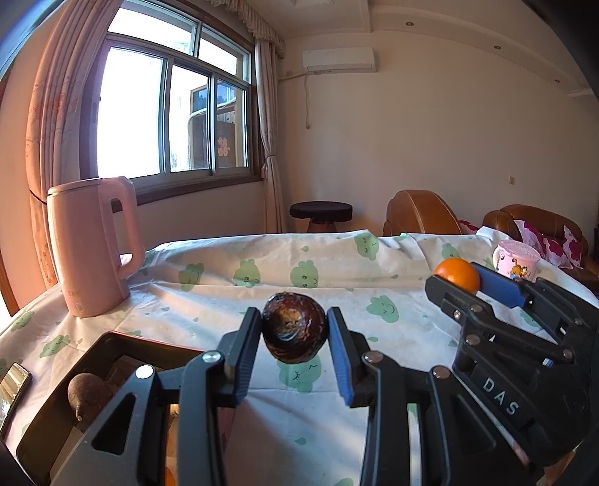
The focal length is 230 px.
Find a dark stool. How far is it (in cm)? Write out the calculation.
Location: (320, 213)
Edge pixels: (291, 216), (352, 216)
Size in pixels = 352 - 291 = 61 px
Real size ~ 56.1 cm
Depth = focal length * real size / size in pixels = 230 * 56.1 / 61 = 211.5 cm
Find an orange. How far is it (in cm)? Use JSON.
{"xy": [457, 271], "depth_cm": 11.9}
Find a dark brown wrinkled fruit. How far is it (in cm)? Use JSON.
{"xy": [293, 327], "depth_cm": 11.2}
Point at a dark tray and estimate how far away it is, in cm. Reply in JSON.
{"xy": [105, 344], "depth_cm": 16.4}
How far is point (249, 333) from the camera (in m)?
0.095
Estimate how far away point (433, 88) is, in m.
1.614
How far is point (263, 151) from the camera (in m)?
2.185
